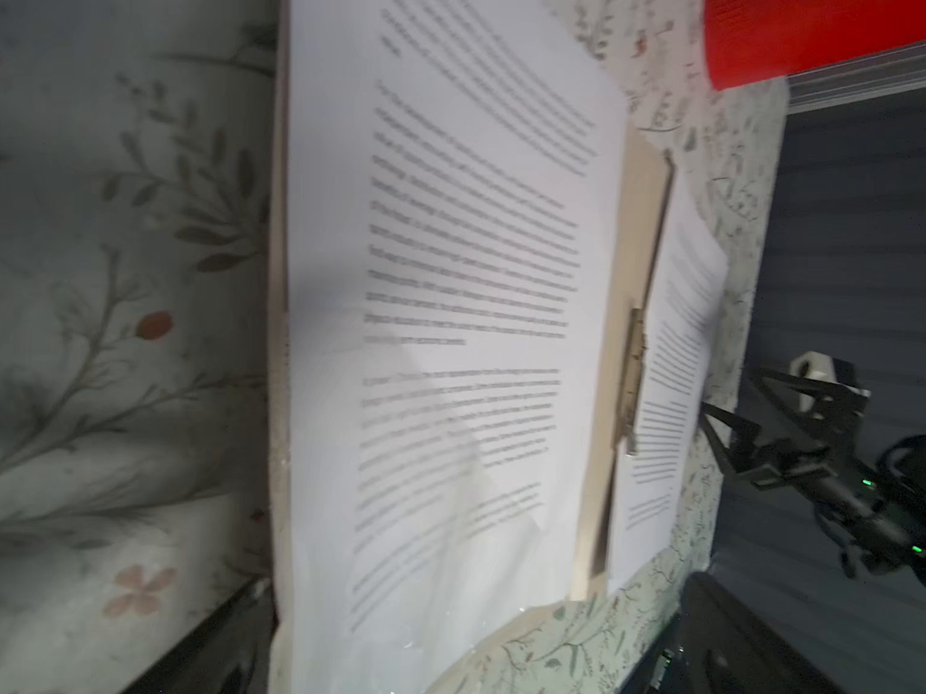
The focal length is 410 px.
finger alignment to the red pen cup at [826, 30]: right 25.6 cm and up 15.7 cm
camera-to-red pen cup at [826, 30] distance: 29.4 cm
